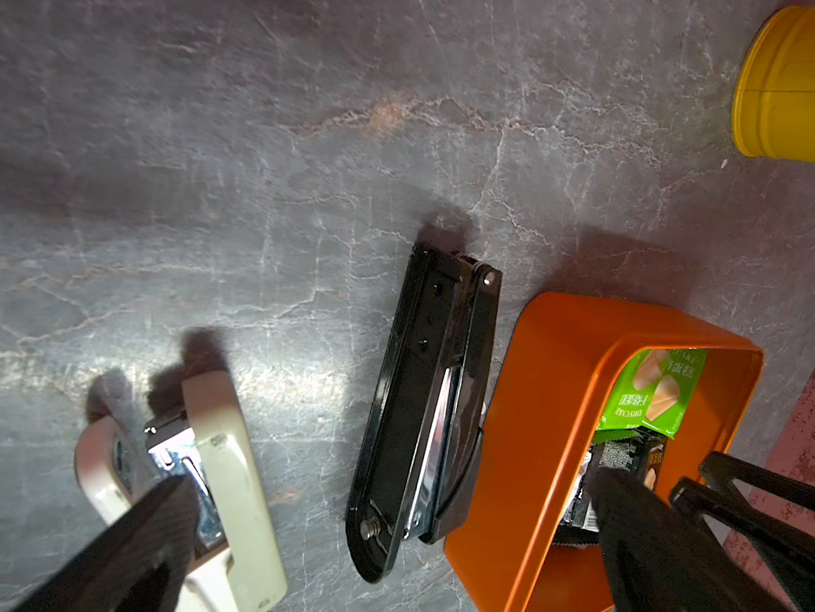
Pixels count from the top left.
**If the green packet at [658, 378] and the long black metal stapler at [423, 437] were towed in a line straight toward the camera, would the green packet at [658, 378] be in front?**
No

**Which direction, left or right, should a viewer glance to move from the green packet at [658, 378] over to the long black metal stapler at [423, 437] in this picture?**
Left

**Moving straight from the camera at a steady speed, which of the green packet at [658, 378] or the long black metal stapler at [423, 437] would be reached later?**
The green packet

**Which side of the frame, right or left, would you cut away to lose the long black metal stapler at [423, 437] while keeping the green packet at [658, 378]?**
Left

